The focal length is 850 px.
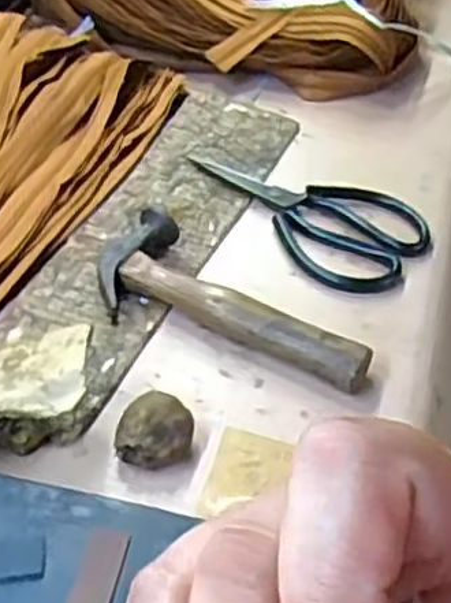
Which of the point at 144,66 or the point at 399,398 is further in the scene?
the point at 144,66

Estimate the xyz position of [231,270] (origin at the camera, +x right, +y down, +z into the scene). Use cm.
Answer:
(0.5, -2.3, 61.5)

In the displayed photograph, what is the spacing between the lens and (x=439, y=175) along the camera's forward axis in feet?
2.327

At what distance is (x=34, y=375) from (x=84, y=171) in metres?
0.245

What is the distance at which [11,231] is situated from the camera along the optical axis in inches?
23.96

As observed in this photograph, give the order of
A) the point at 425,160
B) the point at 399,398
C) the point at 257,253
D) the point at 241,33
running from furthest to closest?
the point at 241,33, the point at 425,160, the point at 257,253, the point at 399,398

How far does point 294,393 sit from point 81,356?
0.147 meters

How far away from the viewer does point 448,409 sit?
1.865 ft

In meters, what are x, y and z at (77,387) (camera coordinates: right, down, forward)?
(-0.080, 0.046, 0.462)

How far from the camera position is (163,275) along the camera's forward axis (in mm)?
580

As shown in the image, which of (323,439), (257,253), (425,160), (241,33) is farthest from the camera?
(241,33)

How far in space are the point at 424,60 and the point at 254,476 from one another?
550 mm

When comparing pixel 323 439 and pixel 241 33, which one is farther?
pixel 241 33

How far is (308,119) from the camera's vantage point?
77.3 cm

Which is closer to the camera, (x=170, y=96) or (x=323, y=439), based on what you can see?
(x=323, y=439)

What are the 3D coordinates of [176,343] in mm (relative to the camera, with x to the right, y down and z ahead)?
(-32, 28, 566)

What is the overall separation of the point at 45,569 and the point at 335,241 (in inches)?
12.93

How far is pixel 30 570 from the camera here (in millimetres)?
430

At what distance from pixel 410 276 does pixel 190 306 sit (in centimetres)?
16.4

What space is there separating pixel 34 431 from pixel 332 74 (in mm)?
463

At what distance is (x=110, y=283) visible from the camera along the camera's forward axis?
0.577 metres

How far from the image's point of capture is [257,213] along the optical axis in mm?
663

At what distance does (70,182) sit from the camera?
658 mm
